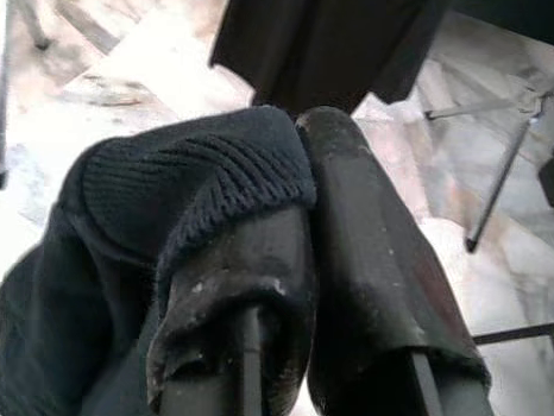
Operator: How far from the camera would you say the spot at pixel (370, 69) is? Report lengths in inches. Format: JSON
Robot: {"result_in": 32.1}
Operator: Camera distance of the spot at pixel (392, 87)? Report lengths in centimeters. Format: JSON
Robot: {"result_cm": 80.3}
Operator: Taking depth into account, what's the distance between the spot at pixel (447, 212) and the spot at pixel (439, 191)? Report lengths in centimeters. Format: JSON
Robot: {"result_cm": 6.3}
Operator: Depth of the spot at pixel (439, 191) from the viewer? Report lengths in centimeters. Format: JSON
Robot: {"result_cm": 129.7}
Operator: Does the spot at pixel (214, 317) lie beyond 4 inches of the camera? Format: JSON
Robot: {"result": false}
